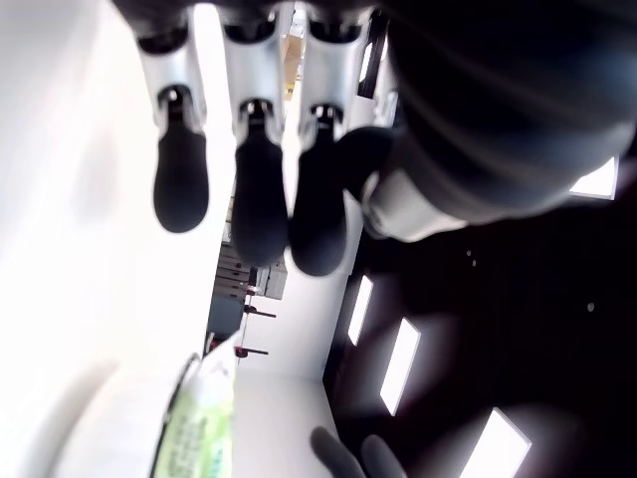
Depth to point (75,347), please. Answer in cm. Just the number.
Answer:
10
What distance separates point (232,324) from the camera? Answer in cm. Just the number.
Answer:
320
From this vantage point, how far off is point (369,317)? Answer in cm. Just the number.
Answer:
398
Between point (289,387) and point (252,443), which is at greater depth?
Answer:
point (289,387)
is the camera less than 100 cm away from point (401,357)
True or false?
Answer:
false
How far is point (289,387) to point (252,443)? Answer in cm. Just the number.
Answer:
91
